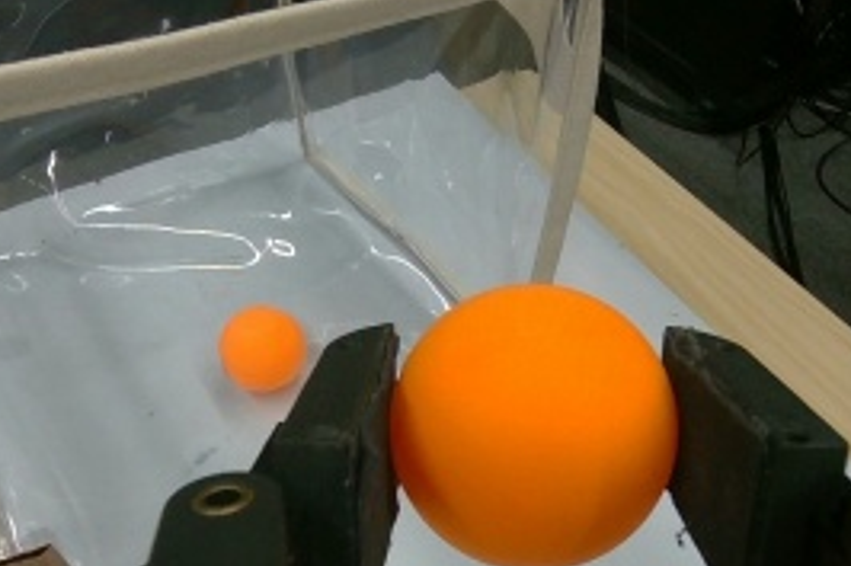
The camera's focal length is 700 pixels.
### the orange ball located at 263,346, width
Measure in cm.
I'd say 3.7 cm.

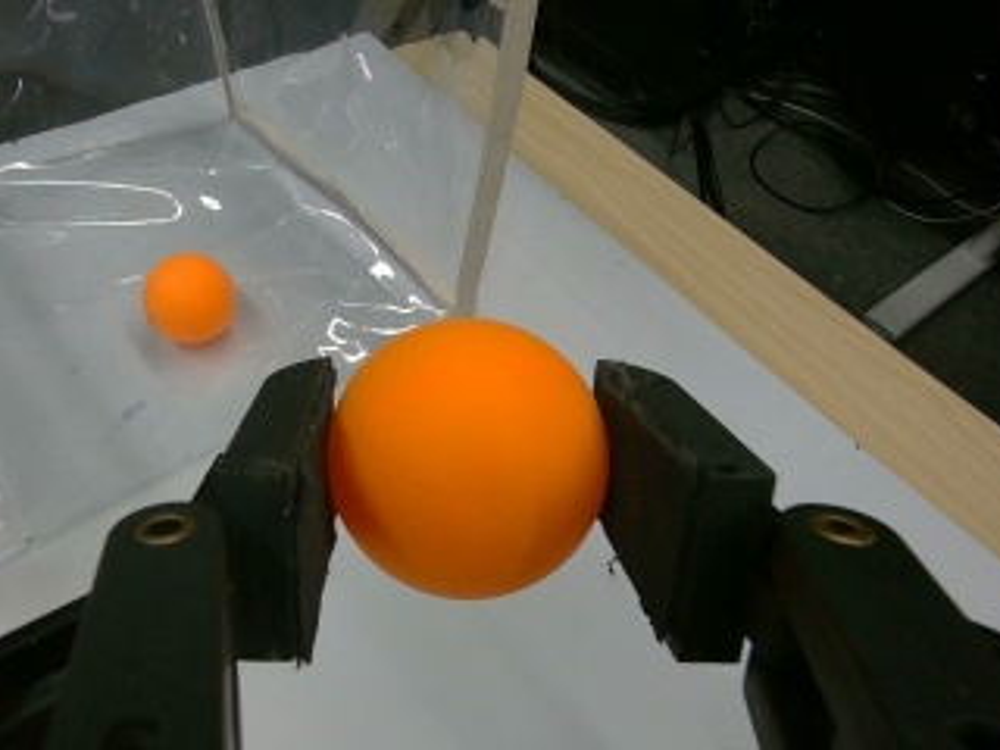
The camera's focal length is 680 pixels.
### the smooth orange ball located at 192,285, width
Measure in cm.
I'd say 3.7 cm.

